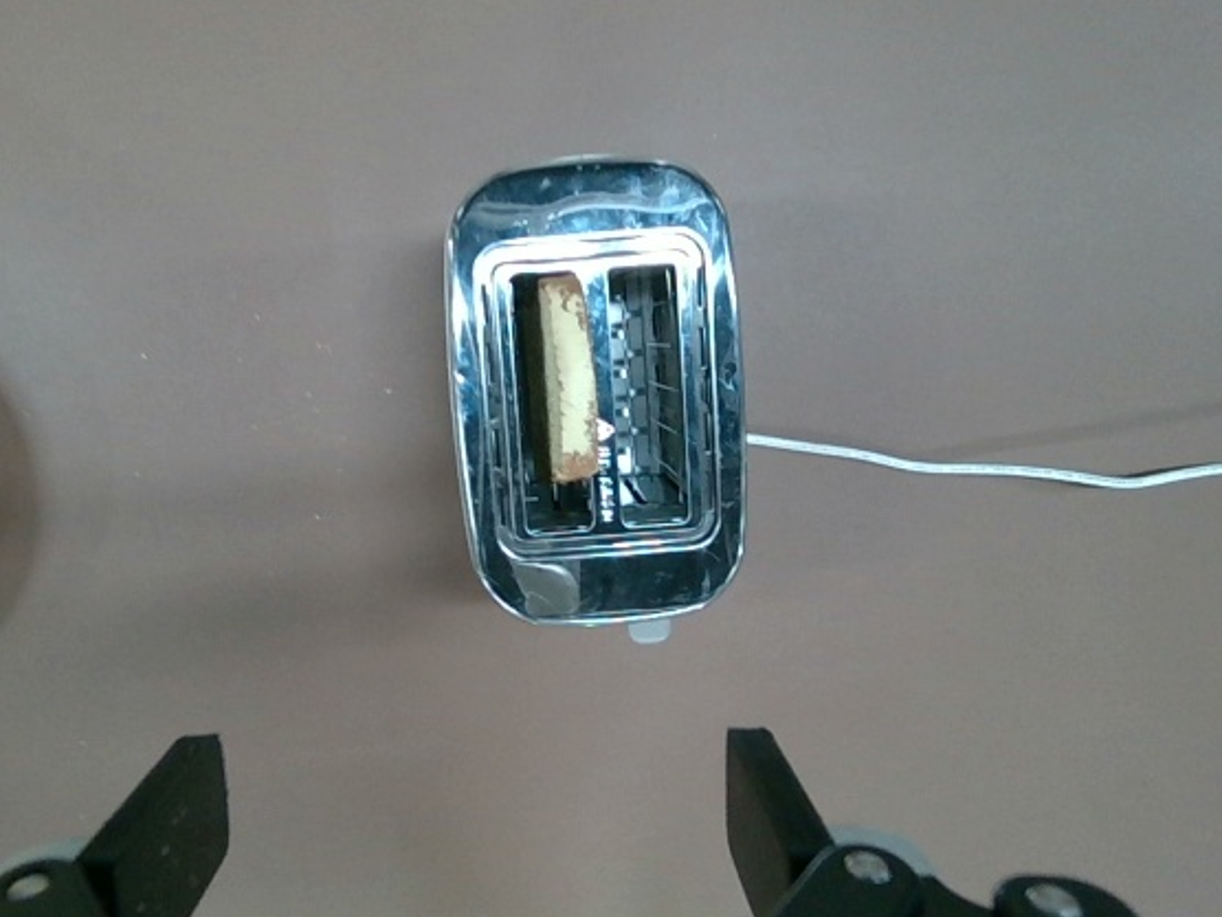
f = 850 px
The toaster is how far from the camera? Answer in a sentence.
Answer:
The range from the camera to the toaster is 0.461 m.
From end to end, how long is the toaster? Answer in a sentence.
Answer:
The real-world length of the toaster comes to approximately 0.249 m.
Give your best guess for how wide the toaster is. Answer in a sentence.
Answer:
The real width of the toaster is roughly 0.156 m.
